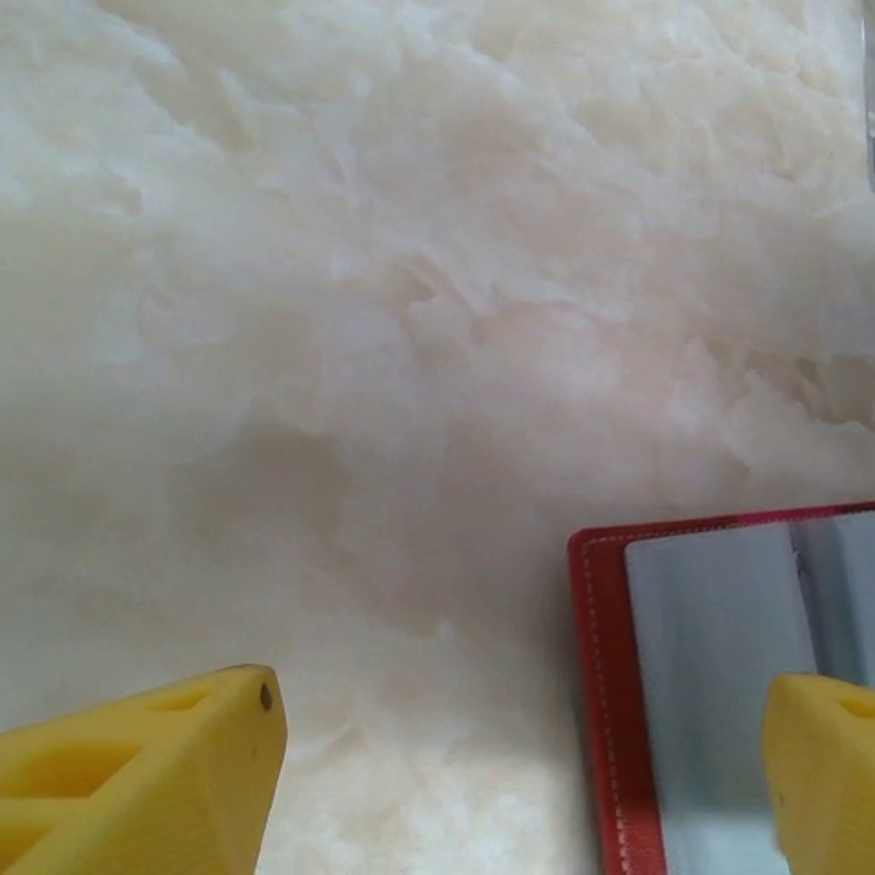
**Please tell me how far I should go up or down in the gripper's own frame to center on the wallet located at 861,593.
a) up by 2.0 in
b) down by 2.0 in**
b)

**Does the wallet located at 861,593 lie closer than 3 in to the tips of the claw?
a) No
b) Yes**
a)

